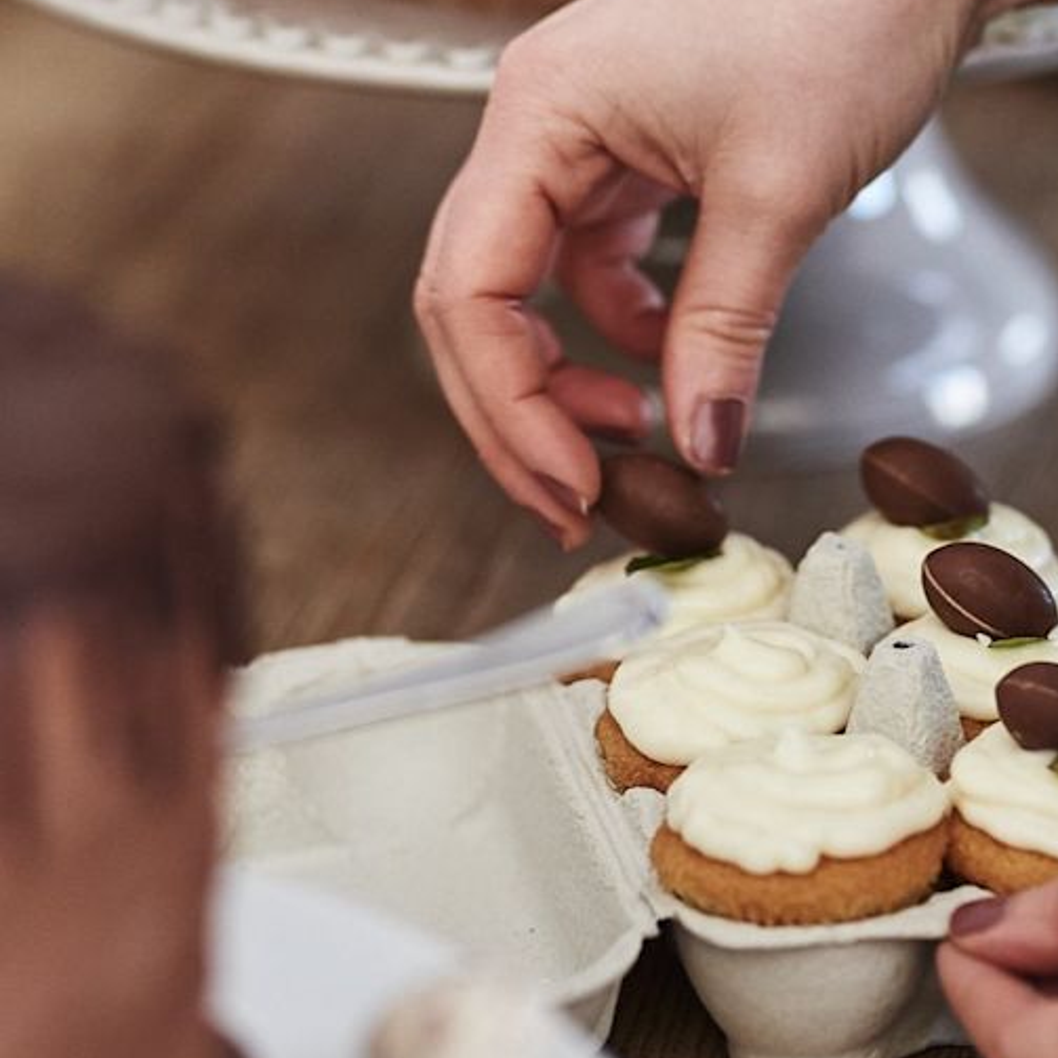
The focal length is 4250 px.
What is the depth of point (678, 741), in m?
0.651
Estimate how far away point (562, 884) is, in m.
0.648
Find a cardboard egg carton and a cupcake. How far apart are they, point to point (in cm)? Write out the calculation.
Cardboard egg carton: at (568, 873), depth ~ 64.7 cm
Cupcake: at (802, 831), depth ~ 61.9 cm
Difference in the image plane ~ 3.7 cm
Depth difference = 64.7 - 61.9 = 2.8 cm
Distance = sqrt(difference in the image plane**2 + depth difference**2) = sqrt(3.7**2 + 2.8**2) = 4.6 cm
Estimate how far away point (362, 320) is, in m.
0.953
